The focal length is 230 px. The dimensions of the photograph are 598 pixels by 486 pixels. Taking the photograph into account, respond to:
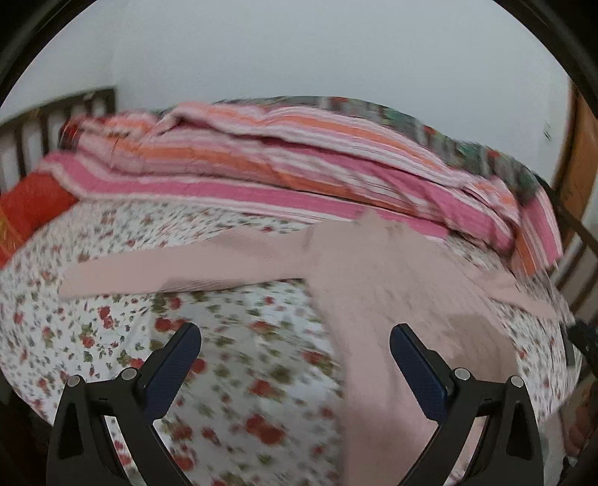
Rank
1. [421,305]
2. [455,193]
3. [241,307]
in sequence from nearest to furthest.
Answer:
[241,307]
[421,305]
[455,193]

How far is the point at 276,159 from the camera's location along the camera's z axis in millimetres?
440

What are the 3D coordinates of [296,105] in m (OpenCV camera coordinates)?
(0.003, -0.362, 0.449)

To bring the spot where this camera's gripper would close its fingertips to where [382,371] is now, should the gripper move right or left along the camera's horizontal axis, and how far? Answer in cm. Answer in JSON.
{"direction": "right", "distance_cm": 9.3}

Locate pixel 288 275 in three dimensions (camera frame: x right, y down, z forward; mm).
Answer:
(-10, 21, 320)

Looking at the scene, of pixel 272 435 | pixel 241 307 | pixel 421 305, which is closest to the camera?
pixel 272 435

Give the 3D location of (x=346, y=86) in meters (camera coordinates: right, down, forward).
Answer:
(0.156, -0.529, 0.543)

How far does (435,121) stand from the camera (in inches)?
21.28

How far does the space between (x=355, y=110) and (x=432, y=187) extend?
0.895 feet

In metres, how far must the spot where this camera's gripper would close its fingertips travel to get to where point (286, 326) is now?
0.125

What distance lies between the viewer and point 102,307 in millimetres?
205

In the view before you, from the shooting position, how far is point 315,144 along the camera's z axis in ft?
1.388

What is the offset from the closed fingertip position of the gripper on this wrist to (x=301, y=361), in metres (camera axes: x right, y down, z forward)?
(0.007, 0.067, 0.085)

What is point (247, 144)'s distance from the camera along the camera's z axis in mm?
429

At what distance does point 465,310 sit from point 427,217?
0.277 m

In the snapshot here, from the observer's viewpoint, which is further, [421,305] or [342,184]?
[342,184]

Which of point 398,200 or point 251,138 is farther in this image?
point 398,200

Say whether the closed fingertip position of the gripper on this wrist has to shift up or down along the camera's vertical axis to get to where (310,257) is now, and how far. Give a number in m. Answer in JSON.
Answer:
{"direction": "up", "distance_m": 0.038}

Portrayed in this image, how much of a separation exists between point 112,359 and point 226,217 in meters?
0.313

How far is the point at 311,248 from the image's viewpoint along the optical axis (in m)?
0.382

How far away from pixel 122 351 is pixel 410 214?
607mm

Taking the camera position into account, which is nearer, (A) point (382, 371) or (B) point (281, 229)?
(A) point (382, 371)

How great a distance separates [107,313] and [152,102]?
0.856 metres

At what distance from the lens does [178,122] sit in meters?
0.415

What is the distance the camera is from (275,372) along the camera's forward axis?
20.2 cm

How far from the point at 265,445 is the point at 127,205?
499 millimetres

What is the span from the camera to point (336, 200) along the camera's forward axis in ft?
1.652
